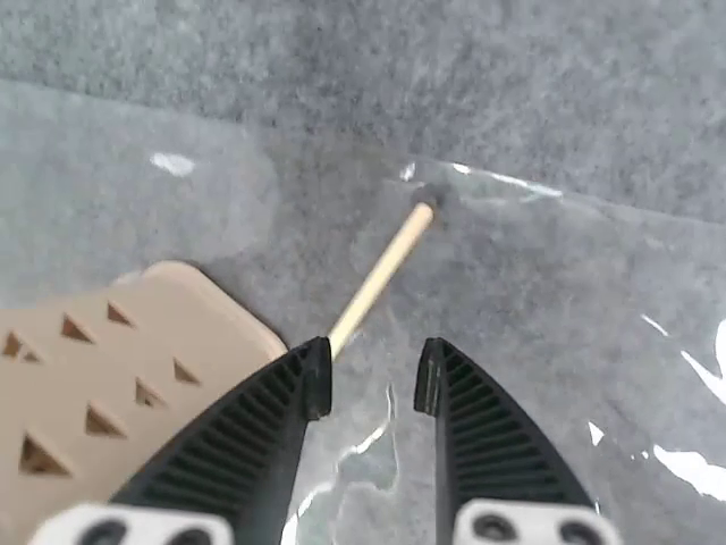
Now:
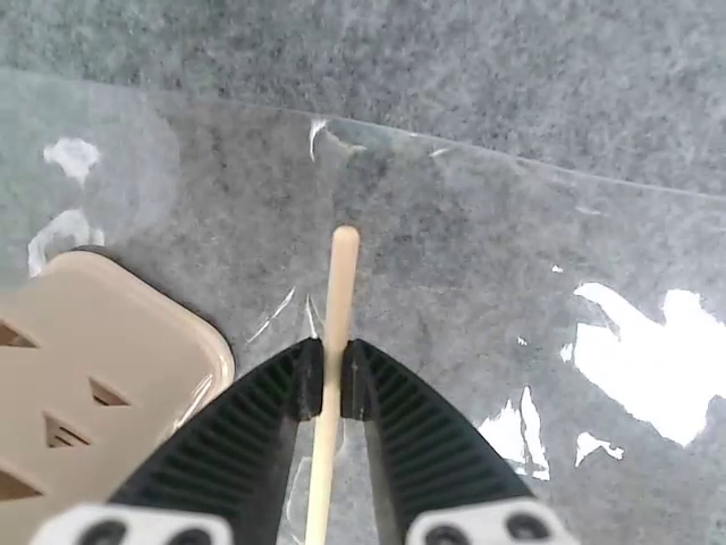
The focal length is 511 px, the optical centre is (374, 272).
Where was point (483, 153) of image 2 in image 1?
[533, 190]
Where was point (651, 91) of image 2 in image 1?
[691, 139]
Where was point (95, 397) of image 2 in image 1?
[176, 374]
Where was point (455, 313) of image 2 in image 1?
[501, 339]
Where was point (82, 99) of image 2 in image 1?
[195, 135]
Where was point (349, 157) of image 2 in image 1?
[413, 190]
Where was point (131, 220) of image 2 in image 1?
[221, 237]
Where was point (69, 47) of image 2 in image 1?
[190, 92]
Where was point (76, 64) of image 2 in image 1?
[194, 106]
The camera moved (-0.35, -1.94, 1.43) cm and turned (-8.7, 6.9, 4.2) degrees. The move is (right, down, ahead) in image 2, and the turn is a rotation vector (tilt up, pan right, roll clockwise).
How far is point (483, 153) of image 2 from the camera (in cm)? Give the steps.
Same point in image 1: (533, 190)
Lens distortion: small
With the camera's turn undone = (533, 190) rotated by (8.7, -6.9, -4.2) degrees = (463, 102)
Shift in y = 102 - 153 = -51 px
Pixels from centre = 102 - 272 = -170 px
Depth = (focal length * move down - pixels from centre * move ahead) / shift = (511 * (-1.94) - (-170) * 1.43) / (-51) = (-991.34 - (-243.1)) / (-51) = -748.24 / (-51) = 14.7 cm
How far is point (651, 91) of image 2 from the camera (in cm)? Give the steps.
Same point in image 1: (691, 139)
Lens distortion: small
With the camera's turn undone = (691, 139) rotated by (8.7, -6.9, -4.2) degrees = (613, 43)
Shift in y = 43 - 91 = -48 px
Pixels from centre = 43 - 272 = -229 px
Depth = (focal length * move down - pixels from centre * move ahead) / shift = (511 * (-1.94) - (-229) * 1.43) / (-48) = (-991.34 - (-327.47)) / (-48) = -663.87 / (-48) = 13.8 cm
